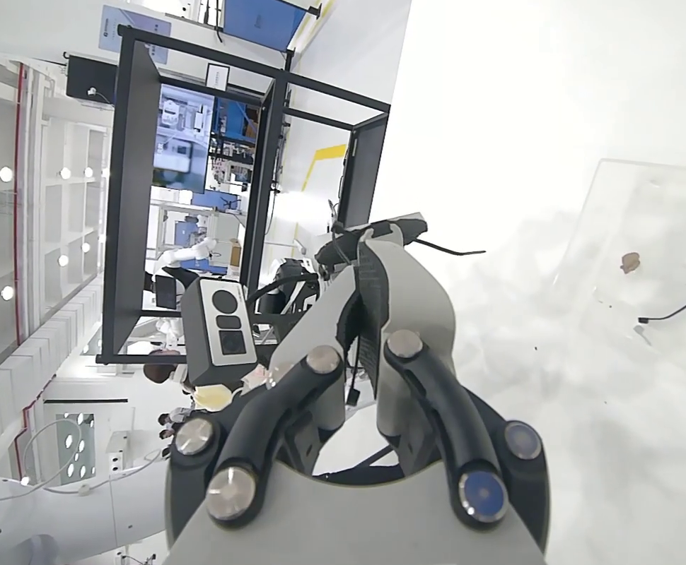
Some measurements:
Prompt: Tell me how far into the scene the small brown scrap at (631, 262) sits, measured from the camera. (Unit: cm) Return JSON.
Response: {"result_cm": 20.4}

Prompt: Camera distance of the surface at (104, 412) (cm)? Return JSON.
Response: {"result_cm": 432.5}

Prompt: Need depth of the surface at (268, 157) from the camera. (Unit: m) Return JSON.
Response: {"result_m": 0.883}

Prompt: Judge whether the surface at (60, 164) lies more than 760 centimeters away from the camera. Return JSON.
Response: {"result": false}

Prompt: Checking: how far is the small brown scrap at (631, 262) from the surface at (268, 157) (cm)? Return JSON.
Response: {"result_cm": 83.9}

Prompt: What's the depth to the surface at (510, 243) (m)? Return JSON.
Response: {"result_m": 0.299}

